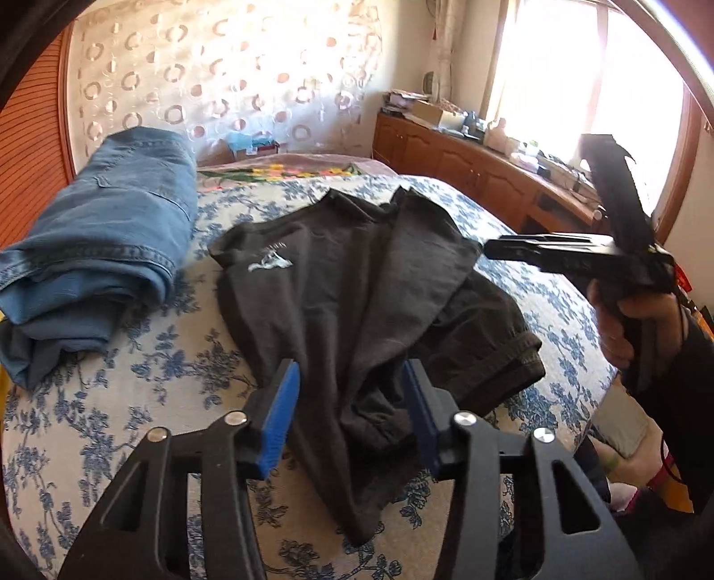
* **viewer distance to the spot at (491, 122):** 1.423 meters
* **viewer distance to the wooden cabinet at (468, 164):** 1.388 meters
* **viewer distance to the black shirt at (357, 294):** 0.212 meters
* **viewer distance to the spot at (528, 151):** 1.258 meters
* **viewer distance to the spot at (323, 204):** 0.309 meters
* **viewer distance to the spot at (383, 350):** 0.167 meters
